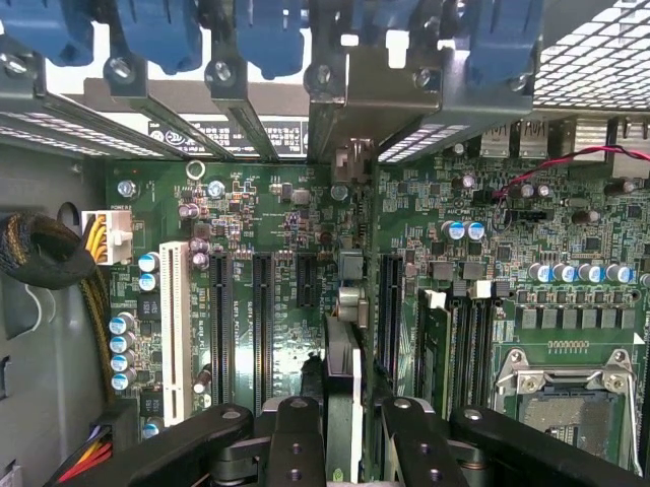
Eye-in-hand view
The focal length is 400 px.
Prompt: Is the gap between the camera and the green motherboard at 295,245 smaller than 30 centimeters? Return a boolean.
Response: true

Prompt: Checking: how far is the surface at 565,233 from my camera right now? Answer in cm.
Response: 19.9 centimeters

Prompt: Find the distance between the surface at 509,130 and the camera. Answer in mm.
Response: 177 millimeters

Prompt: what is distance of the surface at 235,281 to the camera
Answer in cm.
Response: 19.3 centimeters

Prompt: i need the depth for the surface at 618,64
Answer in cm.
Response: 11.0 centimeters

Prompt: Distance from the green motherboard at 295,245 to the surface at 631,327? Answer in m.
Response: 0.174 meters

